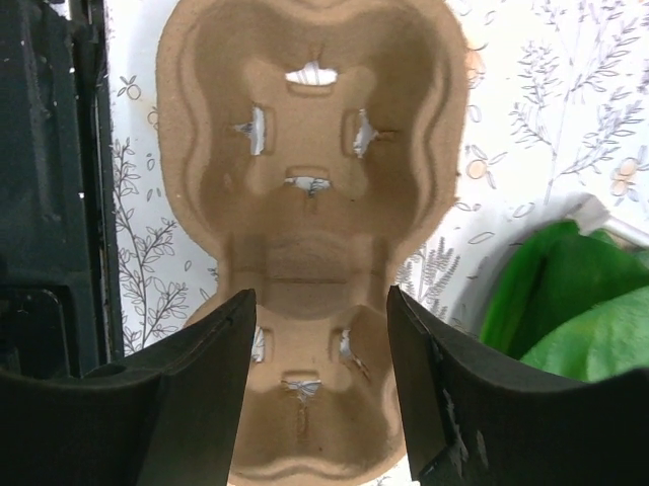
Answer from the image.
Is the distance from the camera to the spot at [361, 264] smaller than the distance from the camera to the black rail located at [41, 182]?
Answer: Yep.
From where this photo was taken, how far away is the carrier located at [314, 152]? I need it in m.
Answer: 0.180 m.
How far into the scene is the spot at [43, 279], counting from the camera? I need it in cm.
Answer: 19.4 cm.
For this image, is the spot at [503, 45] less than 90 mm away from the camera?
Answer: Nope.
